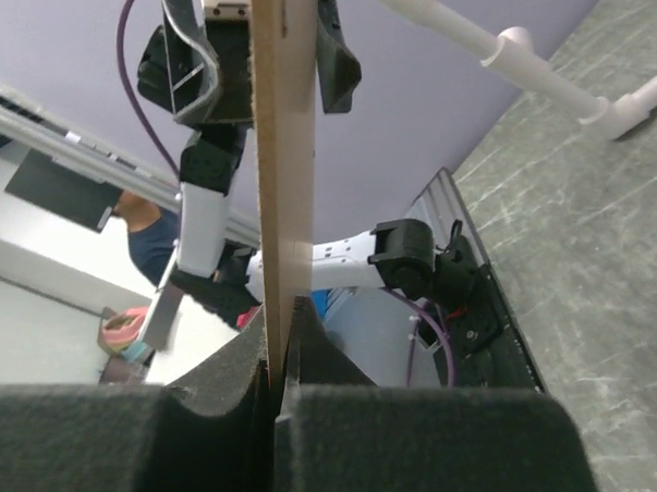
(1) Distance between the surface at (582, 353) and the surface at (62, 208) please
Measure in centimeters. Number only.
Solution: 102.8
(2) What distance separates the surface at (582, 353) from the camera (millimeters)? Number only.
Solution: 466
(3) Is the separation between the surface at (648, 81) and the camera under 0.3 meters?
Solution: No
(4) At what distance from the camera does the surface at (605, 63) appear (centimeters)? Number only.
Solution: 61.4
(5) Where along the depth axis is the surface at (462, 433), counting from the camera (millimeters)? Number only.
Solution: 32
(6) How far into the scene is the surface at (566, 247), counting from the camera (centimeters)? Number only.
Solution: 54.2
